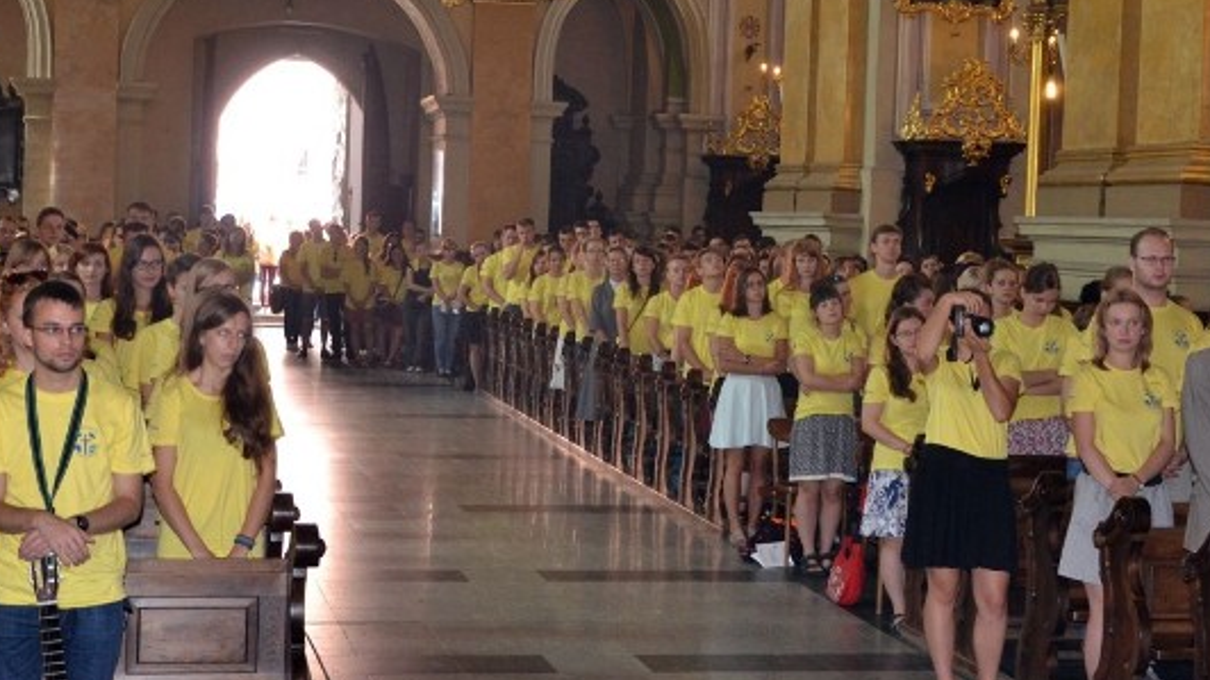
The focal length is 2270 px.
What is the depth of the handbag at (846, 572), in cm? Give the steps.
Opposite edges: (859, 538), (838, 606)
Real span ≈ 35.9 cm
Span in pixels = √((859 − 838)² + (606 − 538)²) = 71 px
Depth = focal length × real span ÷ span in pixels = 2270 × 35.9 ÷ 71 = 1147.8 cm
